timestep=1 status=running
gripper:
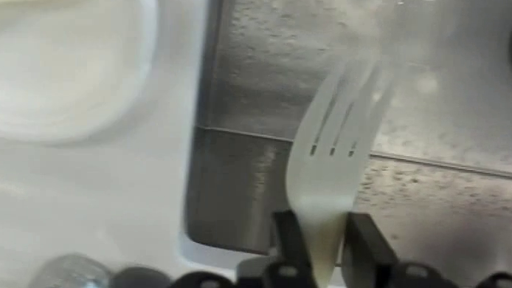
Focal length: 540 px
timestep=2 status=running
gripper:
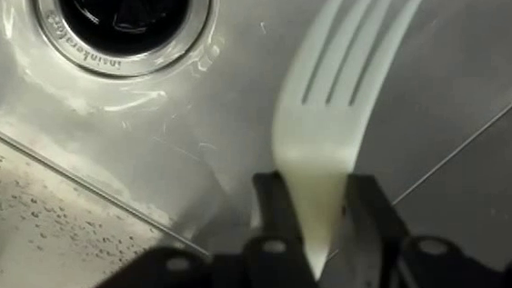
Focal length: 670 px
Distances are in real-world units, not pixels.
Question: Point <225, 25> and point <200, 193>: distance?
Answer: 149 mm

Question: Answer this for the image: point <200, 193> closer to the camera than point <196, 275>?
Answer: No

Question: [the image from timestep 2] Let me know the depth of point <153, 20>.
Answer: 462 mm

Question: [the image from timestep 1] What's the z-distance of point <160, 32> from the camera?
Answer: 265 mm

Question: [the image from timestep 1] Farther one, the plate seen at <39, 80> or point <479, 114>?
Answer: Point <479, 114>

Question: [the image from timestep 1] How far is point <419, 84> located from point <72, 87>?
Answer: 298 mm

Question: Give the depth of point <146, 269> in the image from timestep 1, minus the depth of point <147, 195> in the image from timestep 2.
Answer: -175 mm

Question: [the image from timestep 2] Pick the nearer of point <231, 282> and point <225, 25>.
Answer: Point <231, 282>

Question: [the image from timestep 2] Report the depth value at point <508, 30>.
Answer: 496 mm

